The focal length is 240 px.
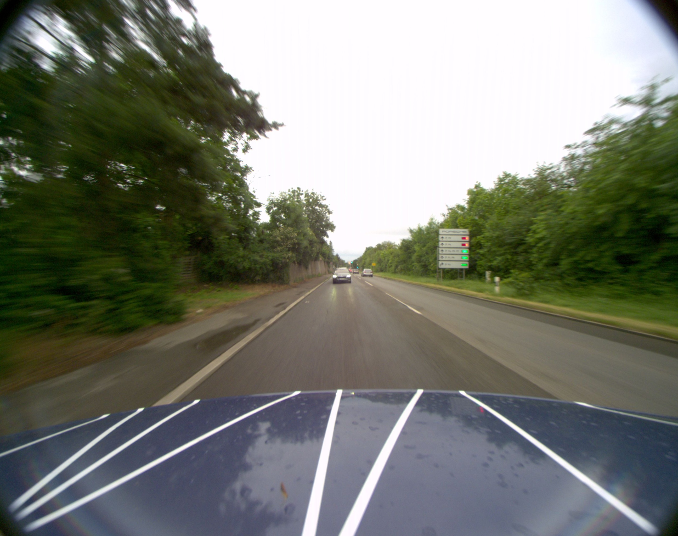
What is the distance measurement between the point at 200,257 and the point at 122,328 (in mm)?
11324

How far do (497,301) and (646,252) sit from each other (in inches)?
217

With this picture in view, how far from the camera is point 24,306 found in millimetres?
3469

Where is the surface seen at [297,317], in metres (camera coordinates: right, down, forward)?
(-1.44, 1.54, 7.92)

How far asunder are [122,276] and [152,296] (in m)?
0.97

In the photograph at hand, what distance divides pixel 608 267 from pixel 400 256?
31339 mm

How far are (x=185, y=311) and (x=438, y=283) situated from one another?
62.3 ft

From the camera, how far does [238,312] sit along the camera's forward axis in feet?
26.5

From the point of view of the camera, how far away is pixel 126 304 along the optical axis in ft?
15.5

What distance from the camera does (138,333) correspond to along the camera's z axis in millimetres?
4796

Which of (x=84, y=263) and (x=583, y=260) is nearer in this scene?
(x=84, y=263)

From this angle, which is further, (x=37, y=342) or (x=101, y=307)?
(x=101, y=307)

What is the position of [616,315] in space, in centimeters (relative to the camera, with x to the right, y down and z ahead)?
(840, 135, 723)

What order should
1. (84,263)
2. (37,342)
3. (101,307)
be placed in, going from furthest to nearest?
(101,307) > (84,263) > (37,342)

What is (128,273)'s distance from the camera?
549 centimetres

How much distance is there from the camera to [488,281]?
18.2m

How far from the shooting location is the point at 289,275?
17421 mm

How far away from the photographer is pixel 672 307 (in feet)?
24.9

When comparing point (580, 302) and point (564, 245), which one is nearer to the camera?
point (580, 302)

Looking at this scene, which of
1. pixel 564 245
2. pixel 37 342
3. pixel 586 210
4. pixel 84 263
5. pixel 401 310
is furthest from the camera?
pixel 564 245

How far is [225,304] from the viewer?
926cm

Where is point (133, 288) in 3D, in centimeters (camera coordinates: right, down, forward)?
(-482, 41, 556)

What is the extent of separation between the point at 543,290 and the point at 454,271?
9855 millimetres
